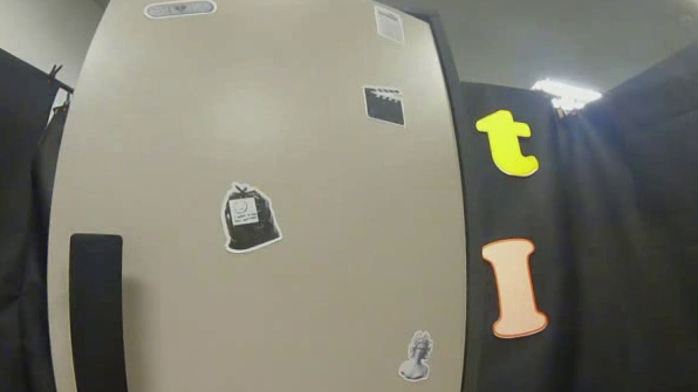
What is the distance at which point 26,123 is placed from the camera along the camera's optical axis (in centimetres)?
70.2

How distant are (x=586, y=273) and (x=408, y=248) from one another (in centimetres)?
89.1

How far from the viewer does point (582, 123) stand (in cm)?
113.2

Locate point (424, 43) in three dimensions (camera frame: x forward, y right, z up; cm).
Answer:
(43.3, 10.0, 22.1)

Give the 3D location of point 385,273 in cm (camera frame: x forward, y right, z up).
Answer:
(32.6, 3.4, -7.7)

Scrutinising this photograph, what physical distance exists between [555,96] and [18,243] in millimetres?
1827

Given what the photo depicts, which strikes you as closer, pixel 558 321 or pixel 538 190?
pixel 558 321

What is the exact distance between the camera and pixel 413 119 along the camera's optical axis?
38.7 centimetres

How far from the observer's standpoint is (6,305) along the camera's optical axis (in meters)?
0.482

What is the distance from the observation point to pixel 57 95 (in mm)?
799

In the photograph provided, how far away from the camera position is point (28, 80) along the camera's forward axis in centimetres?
75.7

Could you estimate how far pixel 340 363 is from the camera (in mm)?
282

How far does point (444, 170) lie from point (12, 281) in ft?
2.693

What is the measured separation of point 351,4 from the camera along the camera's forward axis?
1.261 ft

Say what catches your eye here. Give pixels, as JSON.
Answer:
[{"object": "door", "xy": [268, 302]}]

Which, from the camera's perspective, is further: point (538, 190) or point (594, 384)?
point (538, 190)

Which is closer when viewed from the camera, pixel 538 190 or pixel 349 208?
pixel 349 208

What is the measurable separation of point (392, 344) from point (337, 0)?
41.3 cm
